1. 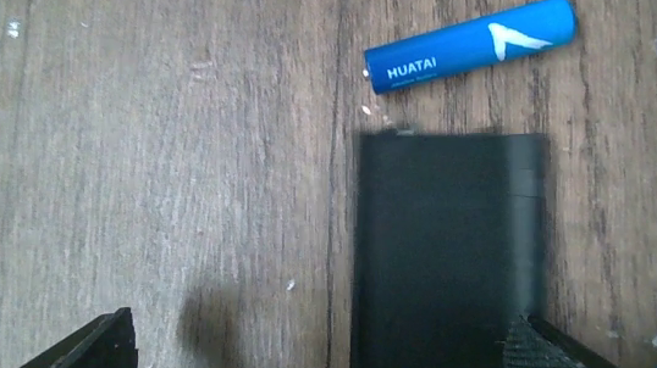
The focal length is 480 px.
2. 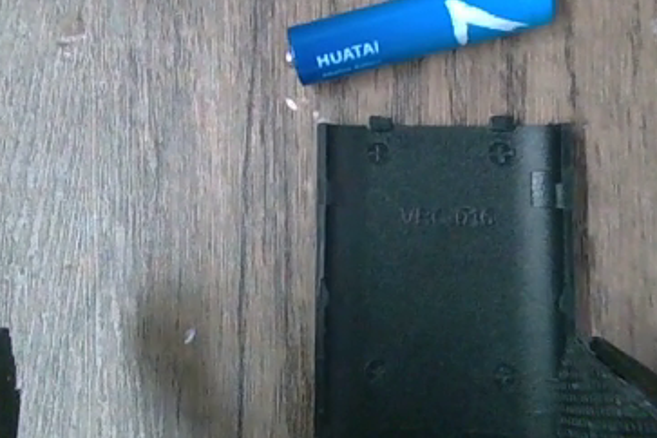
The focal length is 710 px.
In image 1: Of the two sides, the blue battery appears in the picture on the right.
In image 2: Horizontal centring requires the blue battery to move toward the left.
